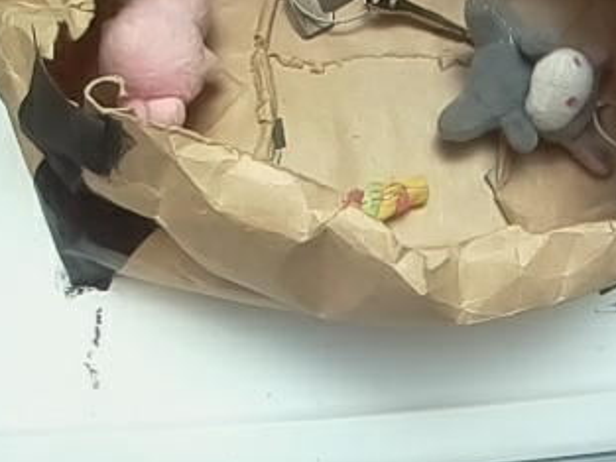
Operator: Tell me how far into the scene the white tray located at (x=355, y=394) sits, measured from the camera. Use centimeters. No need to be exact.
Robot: 29 centimeters
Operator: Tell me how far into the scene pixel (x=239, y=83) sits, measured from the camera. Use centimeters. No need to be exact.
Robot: 31 centimeters
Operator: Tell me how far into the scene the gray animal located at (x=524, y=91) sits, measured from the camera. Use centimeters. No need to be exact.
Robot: 27 centimeters
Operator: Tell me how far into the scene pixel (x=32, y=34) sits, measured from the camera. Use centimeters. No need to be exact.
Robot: 21 centimeters
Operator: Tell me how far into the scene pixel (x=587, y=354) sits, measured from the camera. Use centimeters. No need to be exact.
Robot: 29 centimeters
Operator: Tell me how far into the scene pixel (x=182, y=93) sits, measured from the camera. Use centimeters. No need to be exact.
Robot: 27 centimeters
